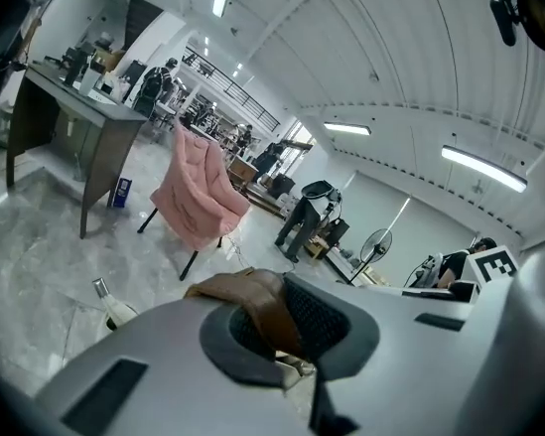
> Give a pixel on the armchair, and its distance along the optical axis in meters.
column 197, row 194, 0.79 m
